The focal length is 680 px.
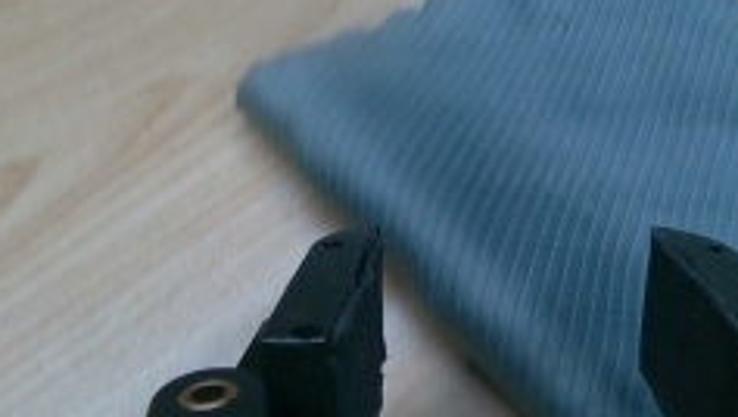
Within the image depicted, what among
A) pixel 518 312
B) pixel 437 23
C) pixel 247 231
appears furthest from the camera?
pixel 437 23

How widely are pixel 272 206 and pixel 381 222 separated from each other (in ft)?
0.107

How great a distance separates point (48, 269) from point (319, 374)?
0.094 meters

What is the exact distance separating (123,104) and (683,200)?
0.421 ft

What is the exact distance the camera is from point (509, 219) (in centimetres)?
13.5

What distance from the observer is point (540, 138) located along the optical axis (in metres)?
0.148

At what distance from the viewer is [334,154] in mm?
144

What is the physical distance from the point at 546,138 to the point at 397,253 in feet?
0.160

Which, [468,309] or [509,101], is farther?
[509,101]

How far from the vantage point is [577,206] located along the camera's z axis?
0.136 m

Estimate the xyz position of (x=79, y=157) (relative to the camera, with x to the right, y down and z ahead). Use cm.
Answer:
(-6.3, -1.1, 15.7)

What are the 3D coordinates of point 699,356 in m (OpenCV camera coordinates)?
(0.040, 0.018, 0.078)

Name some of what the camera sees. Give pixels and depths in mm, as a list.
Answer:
- cloth (723, 182): 140 mm

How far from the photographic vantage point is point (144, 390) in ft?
0.426

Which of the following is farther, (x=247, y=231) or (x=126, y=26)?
(x=126, y=26)

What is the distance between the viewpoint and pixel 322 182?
14.5 centimetres

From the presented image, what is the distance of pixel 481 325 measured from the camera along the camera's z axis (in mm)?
124

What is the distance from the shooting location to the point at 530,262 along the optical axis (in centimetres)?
12.9
